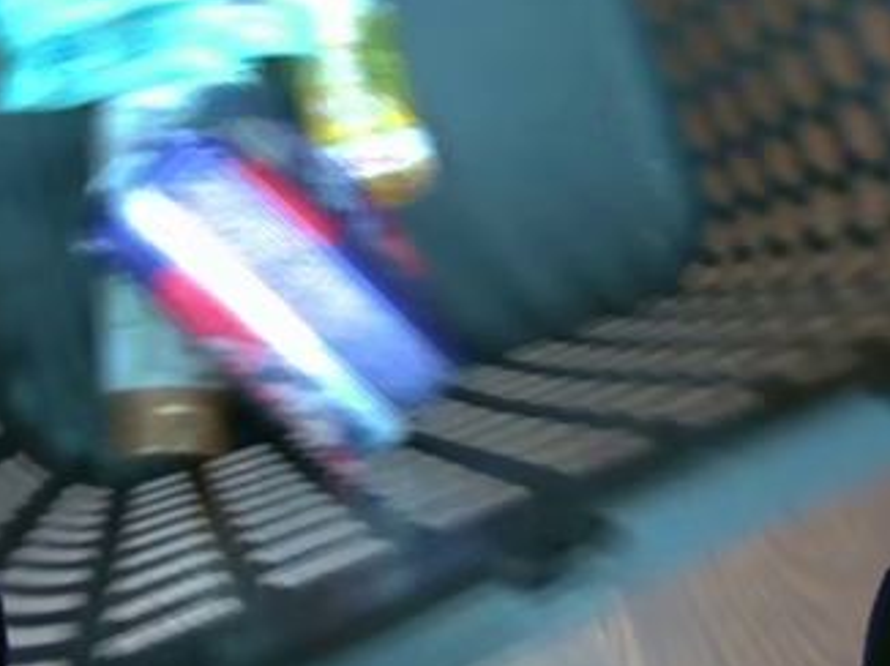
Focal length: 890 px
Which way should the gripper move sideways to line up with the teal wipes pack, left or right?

left

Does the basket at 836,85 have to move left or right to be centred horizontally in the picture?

left

